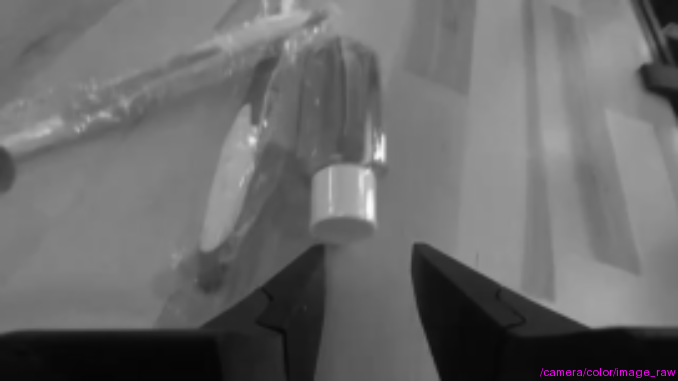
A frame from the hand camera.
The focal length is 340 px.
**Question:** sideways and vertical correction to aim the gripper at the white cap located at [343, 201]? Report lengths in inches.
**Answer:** Left by 0.4 inches, up by 0.6 inches.

